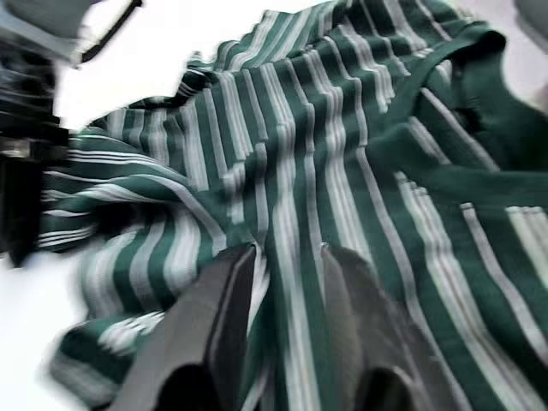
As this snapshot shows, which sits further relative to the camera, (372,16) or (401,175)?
(372,16)

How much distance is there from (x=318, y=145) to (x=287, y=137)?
0.026 meters

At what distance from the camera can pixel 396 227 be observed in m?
0.154

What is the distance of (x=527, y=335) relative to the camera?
123mm

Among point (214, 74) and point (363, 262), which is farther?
point (214, 74)

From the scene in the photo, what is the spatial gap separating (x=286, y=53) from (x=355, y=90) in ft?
0.295

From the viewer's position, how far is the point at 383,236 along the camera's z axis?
15.4cm

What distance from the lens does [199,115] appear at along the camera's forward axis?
252mm

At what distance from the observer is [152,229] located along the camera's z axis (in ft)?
0.646

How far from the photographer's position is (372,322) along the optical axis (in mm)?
60

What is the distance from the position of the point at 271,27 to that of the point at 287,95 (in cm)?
12.8

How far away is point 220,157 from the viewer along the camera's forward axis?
221mm

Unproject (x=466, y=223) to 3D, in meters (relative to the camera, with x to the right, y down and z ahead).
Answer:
(0.104, 0.000, 0.146)

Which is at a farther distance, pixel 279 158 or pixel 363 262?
pixel 279 158

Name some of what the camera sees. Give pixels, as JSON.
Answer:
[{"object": "striped cloth", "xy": [282, 188]}]

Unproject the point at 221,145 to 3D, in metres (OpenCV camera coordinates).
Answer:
(-0.051, -0.068, 0.227)

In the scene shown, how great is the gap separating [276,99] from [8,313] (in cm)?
28.0

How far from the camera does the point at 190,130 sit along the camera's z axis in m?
0.248
